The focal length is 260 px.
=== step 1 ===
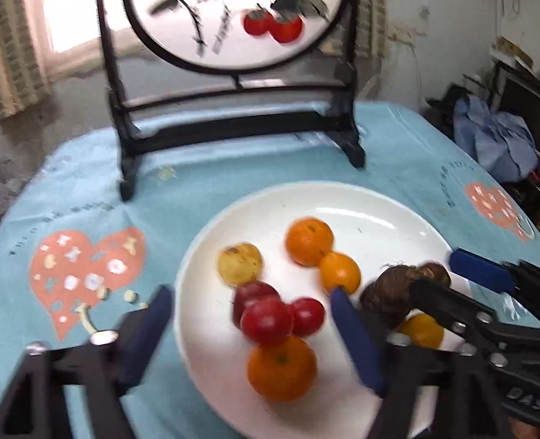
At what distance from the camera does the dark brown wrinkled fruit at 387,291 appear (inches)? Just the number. 6.4
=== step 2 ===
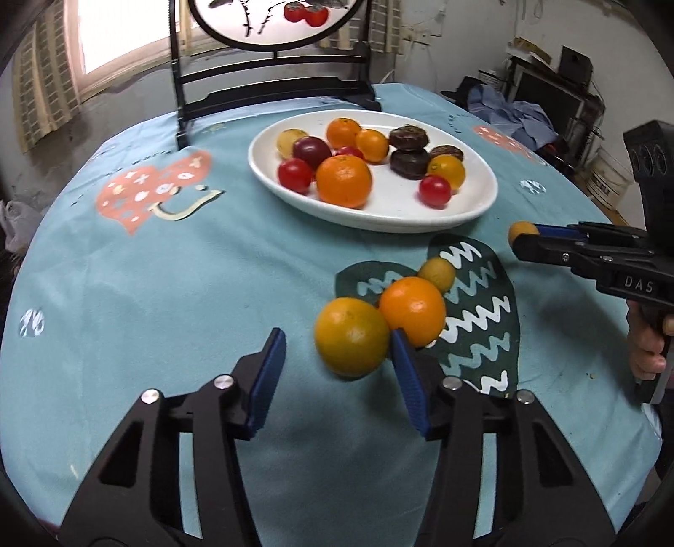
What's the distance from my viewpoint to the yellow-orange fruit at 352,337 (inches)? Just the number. 4.4
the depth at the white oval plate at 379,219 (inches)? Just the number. 6.3
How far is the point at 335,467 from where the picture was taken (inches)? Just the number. 3.8
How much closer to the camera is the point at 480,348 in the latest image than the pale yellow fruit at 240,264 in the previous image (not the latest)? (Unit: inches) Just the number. 2.0
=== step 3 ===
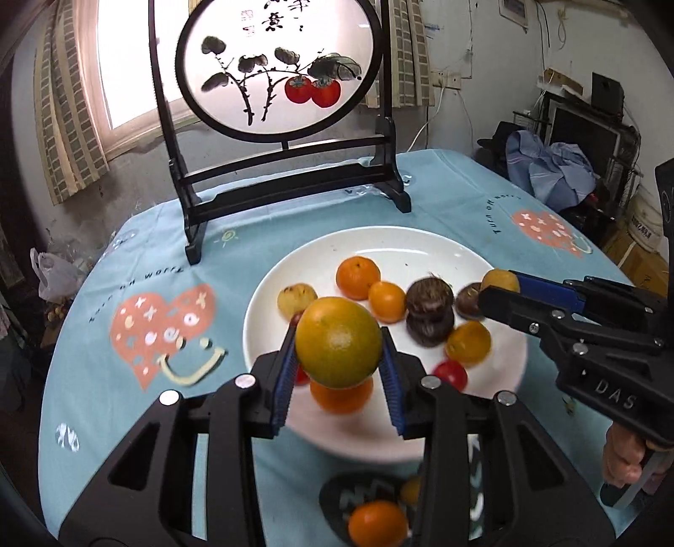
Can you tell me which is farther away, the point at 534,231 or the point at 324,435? point at 534,231
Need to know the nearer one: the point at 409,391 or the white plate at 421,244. point at 409,391
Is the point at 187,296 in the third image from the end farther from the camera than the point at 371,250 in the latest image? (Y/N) N
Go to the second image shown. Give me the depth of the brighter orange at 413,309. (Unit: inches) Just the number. 4.9
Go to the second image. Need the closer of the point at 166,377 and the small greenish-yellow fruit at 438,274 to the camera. point at 166,377
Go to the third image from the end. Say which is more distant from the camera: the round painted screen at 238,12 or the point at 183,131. point at 183,131
